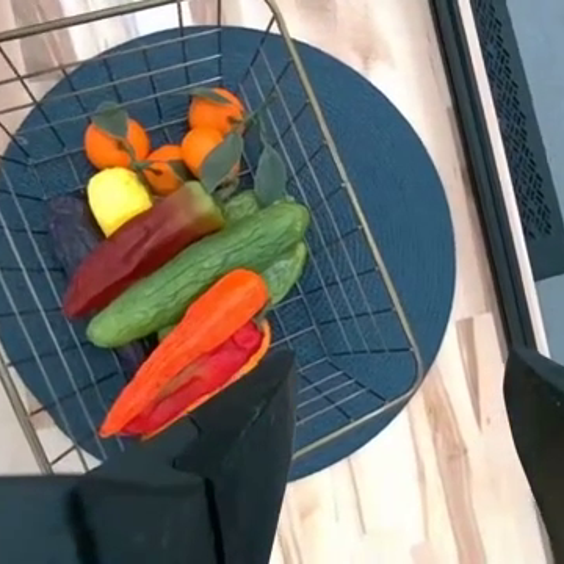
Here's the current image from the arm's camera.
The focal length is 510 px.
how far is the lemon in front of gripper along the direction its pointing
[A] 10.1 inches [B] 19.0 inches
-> [A] 10.1 inches
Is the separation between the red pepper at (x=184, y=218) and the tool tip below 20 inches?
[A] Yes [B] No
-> [A] Yes
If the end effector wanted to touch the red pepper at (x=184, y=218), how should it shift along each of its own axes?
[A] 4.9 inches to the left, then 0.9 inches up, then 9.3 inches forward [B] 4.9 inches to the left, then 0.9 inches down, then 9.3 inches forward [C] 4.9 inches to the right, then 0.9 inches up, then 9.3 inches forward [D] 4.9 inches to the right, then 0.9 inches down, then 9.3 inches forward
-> [B] 4.9 inches to the left, then 0.9 inches down, then 9.3 inches forward
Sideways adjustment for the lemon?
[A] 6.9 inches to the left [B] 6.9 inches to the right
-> [A] 6.9 inches to the left
